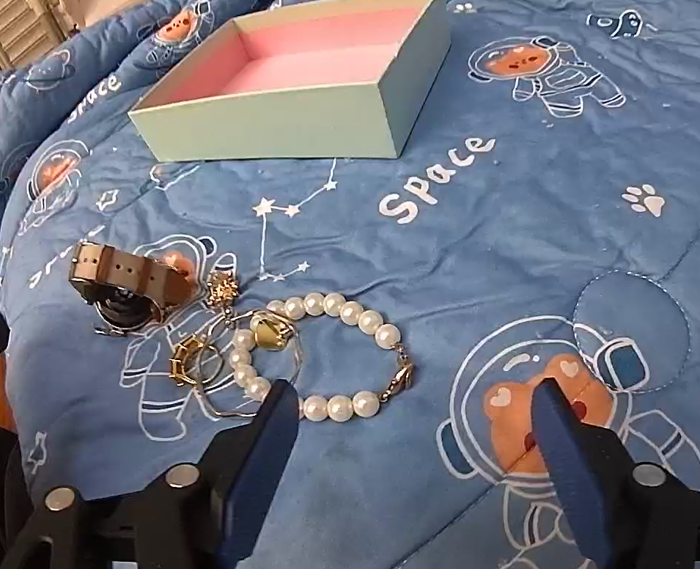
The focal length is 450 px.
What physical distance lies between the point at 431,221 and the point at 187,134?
0.603 feet

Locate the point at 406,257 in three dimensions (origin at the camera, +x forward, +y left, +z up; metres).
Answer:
(0.197, -0.025, 0.012)

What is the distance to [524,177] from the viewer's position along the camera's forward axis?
204mm

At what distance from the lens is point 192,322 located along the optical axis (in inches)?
8.27

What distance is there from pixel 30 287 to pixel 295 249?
0.215 meters

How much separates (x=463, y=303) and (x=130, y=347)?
0.164 metres

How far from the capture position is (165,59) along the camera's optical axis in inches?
15.92

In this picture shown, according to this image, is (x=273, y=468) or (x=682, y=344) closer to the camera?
(x=273, y=468)

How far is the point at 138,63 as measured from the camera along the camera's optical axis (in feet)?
1.286

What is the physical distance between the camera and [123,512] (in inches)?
2.86

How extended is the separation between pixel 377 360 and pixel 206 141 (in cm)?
19.7

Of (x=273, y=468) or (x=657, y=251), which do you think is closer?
(x=273, y=468)

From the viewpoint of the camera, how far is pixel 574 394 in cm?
14.3

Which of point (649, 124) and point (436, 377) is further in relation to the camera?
point (649, 124)

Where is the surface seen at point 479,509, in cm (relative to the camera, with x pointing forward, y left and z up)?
(12.9, -4.0, -7.4)

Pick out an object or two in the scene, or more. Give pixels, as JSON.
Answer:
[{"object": "bracelet", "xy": [341, 358]}]

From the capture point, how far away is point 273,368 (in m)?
0.182

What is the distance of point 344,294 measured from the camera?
0.635ft
